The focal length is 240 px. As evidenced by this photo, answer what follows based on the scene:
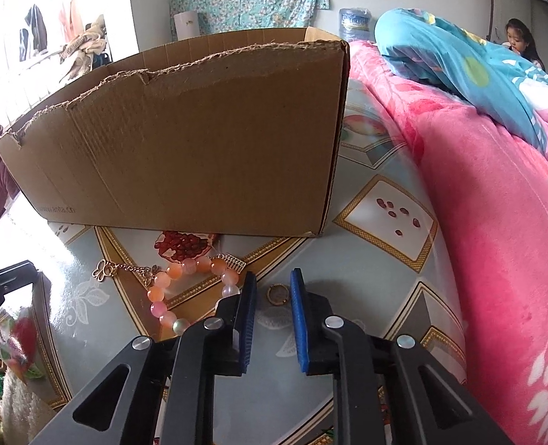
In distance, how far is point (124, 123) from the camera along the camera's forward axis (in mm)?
92

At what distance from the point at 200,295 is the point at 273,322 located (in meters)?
0.045

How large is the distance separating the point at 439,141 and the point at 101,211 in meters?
0.333

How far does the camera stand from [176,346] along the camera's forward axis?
0.235 ft

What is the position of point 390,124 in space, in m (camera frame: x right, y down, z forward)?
(0.157, -0.132, 0.273)

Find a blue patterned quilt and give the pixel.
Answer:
(462, 63)

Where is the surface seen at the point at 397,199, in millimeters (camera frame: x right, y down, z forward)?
(95, -18, 165)

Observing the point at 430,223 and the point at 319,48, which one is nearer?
the point at 319,48

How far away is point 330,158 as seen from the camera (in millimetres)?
105

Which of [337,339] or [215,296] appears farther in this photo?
[215,296]

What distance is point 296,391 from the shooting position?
0.091 metres

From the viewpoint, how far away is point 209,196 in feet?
0.422

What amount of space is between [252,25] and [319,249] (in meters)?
2.122

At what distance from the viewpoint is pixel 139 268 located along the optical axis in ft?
0.455

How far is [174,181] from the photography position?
4.77 inches

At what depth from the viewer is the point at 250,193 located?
12.5cm

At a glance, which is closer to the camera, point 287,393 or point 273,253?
point 287,393

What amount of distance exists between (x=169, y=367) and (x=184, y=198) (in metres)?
0.094
